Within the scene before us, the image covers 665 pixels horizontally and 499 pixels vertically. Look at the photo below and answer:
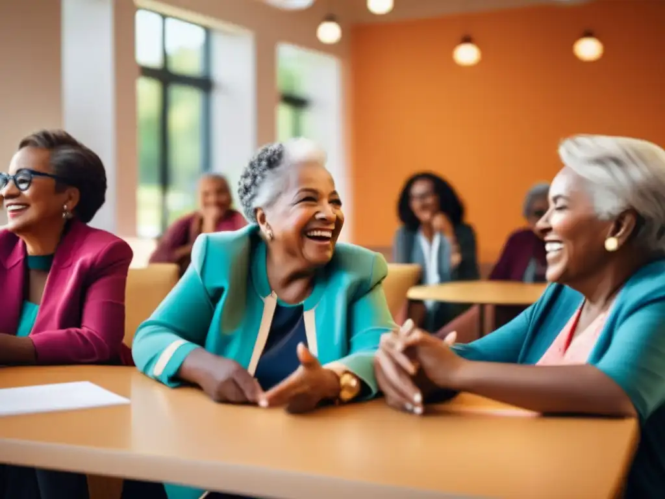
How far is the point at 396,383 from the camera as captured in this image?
1430mm

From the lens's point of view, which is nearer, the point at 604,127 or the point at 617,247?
the point at 617,247

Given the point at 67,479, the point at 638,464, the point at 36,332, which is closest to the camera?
the point at 638,464

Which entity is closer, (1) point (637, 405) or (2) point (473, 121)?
(1) point (637, 405)

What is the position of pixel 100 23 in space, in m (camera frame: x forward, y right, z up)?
(6.00, -1.63, 1.59)

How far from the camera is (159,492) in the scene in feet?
5.62

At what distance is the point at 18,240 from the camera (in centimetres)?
229

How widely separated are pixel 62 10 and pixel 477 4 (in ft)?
15.0

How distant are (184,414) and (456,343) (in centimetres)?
63

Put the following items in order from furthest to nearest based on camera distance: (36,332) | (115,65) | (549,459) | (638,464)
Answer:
(115,65) > (36,332) > (638,464) > (549,459)

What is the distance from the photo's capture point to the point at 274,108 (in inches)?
317

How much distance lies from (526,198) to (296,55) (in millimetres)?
3517

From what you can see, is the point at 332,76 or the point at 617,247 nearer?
the point at 617,247

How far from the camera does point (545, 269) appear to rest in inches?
215

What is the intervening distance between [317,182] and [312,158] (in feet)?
0.24

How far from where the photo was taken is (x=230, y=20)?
24.2 ft

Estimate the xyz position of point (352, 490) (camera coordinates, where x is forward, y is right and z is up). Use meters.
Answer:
(1.05, 0.02, -0.30)

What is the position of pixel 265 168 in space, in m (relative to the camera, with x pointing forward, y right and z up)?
(1.92, -0.15, 0.18)

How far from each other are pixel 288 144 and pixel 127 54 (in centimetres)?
454

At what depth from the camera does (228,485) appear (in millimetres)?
1113

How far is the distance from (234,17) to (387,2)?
2.12m

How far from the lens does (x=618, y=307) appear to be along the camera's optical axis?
57.0 inches

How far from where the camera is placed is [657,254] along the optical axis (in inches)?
59.7
